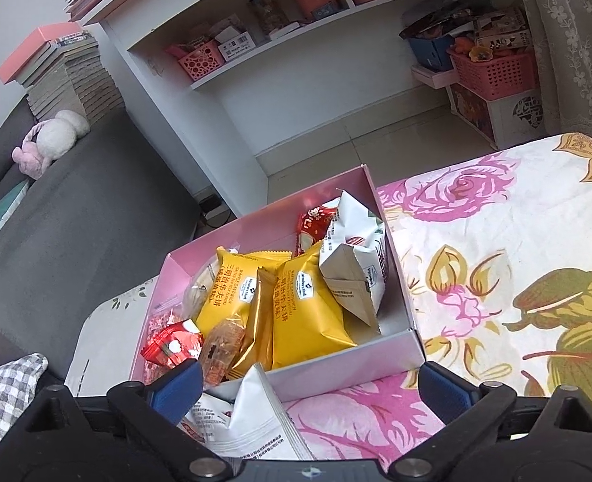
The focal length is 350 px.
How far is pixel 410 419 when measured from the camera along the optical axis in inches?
7.55

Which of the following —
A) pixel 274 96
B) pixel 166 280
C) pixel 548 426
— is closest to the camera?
pixel 548 426

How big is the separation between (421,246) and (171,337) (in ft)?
0.723

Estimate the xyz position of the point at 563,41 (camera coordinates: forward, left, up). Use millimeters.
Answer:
(450, -506, 412)

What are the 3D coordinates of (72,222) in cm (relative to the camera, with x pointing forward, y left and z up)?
(65.1, 48.5, 5.2)

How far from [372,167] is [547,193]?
30.55 inches

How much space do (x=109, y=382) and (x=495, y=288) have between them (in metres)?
0.423

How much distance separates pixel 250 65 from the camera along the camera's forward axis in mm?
1020

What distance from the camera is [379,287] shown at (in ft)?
0.793

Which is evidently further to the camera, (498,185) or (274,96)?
(274,96)

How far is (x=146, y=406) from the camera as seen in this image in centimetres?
7.4

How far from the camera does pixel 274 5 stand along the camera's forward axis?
0.841m

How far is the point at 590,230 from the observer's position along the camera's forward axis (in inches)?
8.37

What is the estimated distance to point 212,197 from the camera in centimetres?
123.5

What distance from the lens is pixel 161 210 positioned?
3.282ft

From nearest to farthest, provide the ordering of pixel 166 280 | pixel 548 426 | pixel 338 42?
1. pixel 548 426
2. pixel 166 280
3. pixel 338 42

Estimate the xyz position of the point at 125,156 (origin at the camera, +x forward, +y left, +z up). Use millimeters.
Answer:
(910, 489, 253)

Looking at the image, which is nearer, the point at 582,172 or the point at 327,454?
the point at 327,454

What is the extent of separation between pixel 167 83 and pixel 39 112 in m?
0.423

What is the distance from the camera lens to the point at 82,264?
25.44 inches

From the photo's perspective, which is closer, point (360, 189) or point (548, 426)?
point (548, 426)

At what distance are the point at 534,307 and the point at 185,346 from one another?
0.849ft

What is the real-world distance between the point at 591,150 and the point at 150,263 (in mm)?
930
